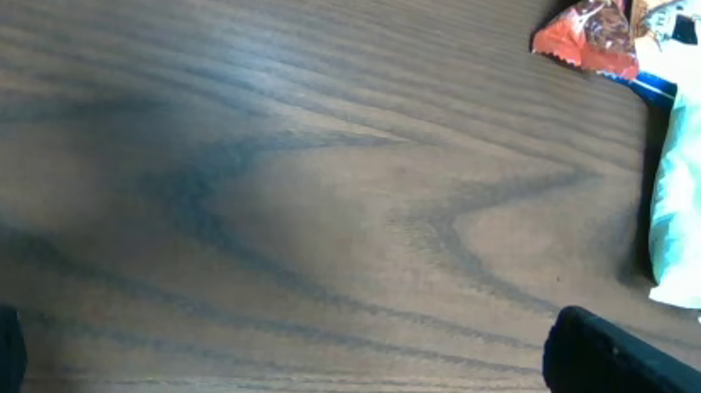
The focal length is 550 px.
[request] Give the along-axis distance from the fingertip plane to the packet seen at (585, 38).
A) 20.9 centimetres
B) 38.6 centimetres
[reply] A
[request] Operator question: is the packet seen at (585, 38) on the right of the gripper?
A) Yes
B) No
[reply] A
